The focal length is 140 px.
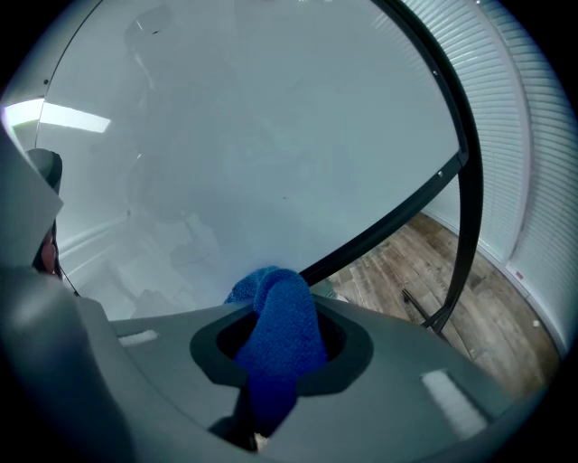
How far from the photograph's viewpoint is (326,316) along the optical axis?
0.230 ft

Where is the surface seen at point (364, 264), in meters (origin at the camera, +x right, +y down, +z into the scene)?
(0.552, 0.263, 0.902)

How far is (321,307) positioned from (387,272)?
93.4cm

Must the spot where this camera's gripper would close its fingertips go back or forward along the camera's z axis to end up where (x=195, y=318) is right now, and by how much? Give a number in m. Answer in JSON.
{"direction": "back", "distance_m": 0.050}

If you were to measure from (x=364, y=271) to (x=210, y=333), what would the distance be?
102.7 centimetres

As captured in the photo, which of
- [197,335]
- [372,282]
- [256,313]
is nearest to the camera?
[197,335]

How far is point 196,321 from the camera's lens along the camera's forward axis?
0.054 meters

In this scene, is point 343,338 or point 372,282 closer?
point 343,338

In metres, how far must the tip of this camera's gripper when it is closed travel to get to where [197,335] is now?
0.070

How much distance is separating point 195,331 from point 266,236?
7.4 centimetres

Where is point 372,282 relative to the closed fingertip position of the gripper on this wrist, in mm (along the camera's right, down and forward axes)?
(550, 297, 662)

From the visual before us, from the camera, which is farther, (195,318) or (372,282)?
(372,282)

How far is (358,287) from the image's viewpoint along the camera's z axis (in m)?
0.810

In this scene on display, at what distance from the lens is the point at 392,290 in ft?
2.124

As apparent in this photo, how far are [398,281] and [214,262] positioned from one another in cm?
95.2

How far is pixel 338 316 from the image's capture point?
2.66 inches

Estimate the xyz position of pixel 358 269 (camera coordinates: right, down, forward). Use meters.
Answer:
(0.504, 0.301, 0.906)

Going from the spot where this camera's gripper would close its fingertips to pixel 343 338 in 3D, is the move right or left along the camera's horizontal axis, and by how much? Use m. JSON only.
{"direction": "right", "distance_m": 0.034}

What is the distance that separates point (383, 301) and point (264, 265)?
87.3 centimetres

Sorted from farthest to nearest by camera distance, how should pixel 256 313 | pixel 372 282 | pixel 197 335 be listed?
pixel 372 282 → pixel 256 313 → pixel 197 335

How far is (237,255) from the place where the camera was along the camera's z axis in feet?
0.348

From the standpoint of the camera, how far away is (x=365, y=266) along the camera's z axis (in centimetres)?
88.7

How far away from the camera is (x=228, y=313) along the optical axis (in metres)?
0.068

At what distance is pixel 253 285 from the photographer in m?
0.102

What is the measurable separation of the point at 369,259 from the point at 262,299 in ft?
3.403

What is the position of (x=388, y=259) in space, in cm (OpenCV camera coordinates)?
(68.4, 20.9, 79.8)
